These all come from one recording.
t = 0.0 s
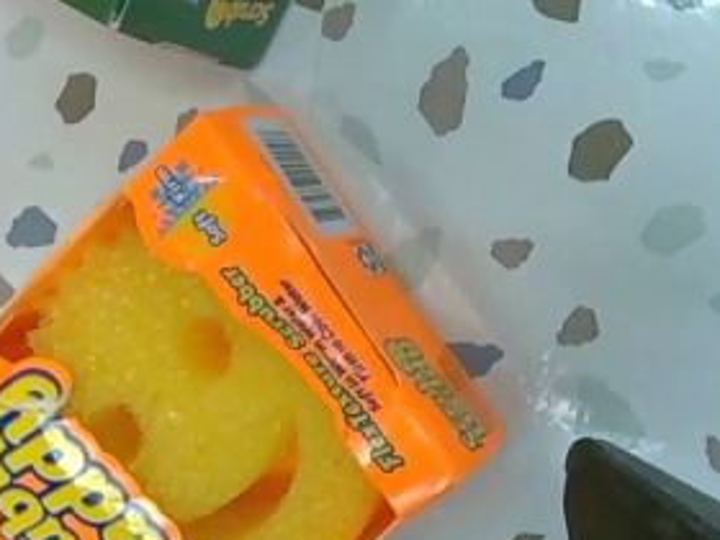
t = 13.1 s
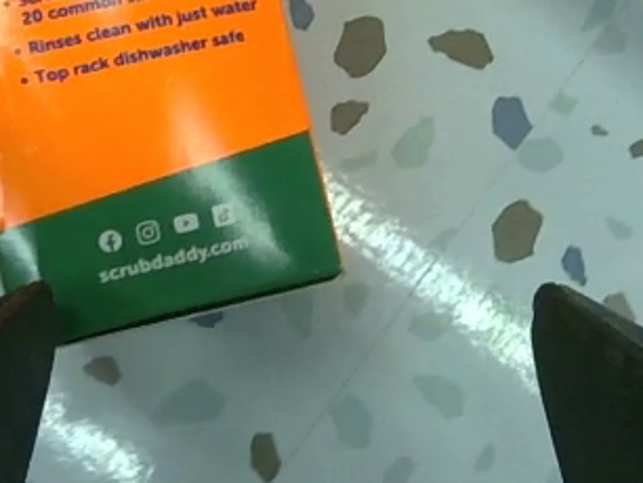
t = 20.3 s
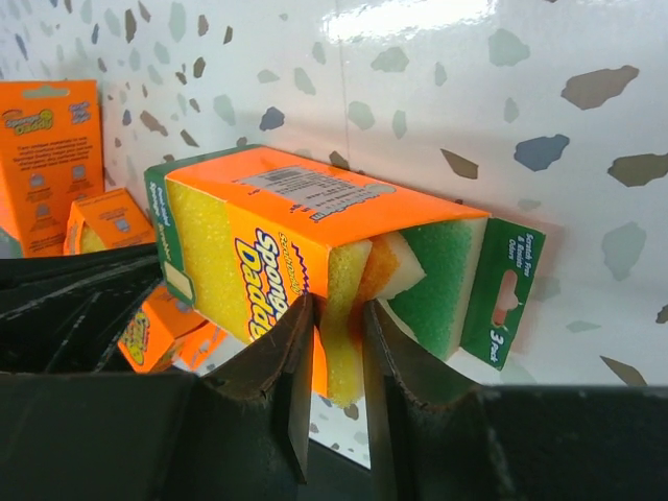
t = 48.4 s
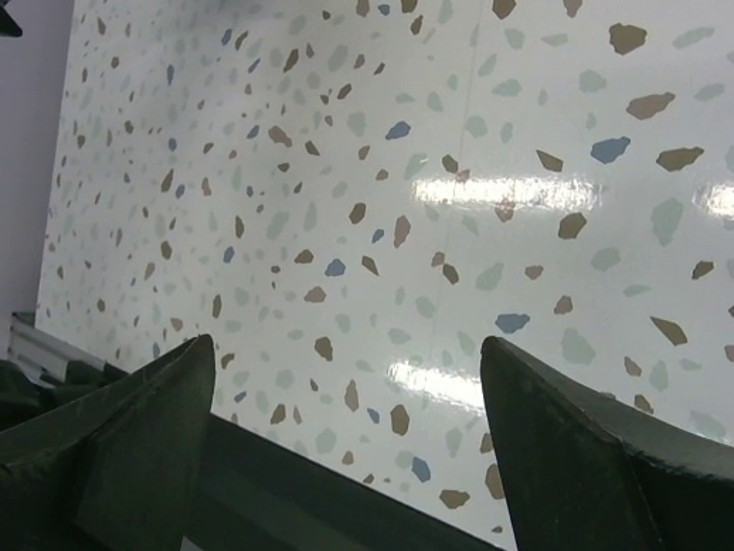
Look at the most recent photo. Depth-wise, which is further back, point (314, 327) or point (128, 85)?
That would be point (128, 85).

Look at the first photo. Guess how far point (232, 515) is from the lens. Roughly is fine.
Around 24 centimetres.

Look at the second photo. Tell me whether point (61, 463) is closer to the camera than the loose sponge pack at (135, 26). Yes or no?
No

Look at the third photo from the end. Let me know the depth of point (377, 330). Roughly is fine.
Approximately 24 centimetres.

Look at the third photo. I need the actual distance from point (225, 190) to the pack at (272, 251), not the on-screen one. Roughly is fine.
4 centimetres

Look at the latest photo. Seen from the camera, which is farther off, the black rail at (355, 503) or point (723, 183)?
Probably the black rail at (355, 503).

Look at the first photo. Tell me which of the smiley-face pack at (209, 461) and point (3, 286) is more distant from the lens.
Point (3, 286) is further away.

